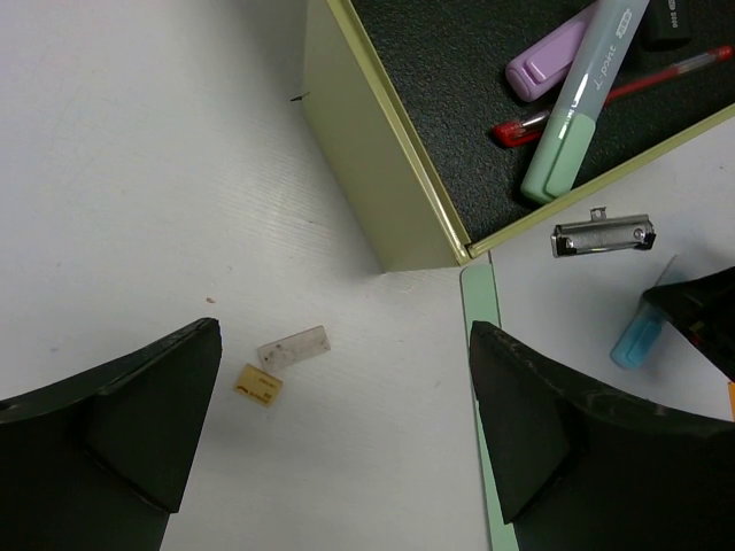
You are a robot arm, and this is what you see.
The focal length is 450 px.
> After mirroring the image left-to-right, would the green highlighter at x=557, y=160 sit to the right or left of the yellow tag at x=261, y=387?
left
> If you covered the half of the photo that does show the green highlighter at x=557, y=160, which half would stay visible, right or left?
left
